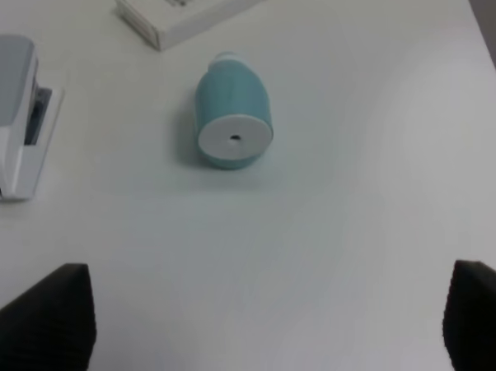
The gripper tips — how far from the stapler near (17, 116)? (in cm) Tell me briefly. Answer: It measures 33.0 centimetres.
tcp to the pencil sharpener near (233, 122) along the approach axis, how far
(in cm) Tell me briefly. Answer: Looks like 26.3 centimetres.
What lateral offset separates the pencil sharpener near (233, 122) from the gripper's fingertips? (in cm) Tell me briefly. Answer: About 2.3 centimetres to the left.
